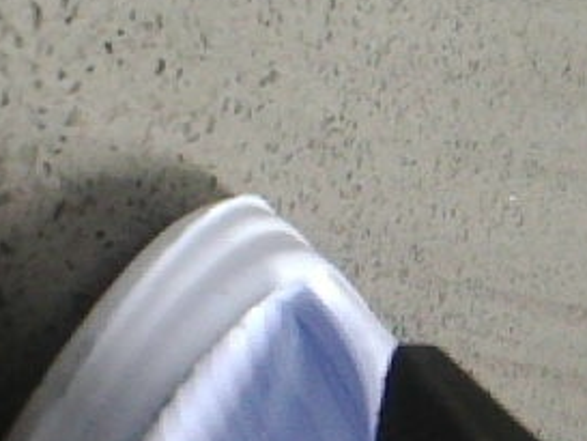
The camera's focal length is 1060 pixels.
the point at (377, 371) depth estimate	16.7 cm
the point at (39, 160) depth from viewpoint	13.9 cm
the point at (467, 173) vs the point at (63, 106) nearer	the point at (63, 106)
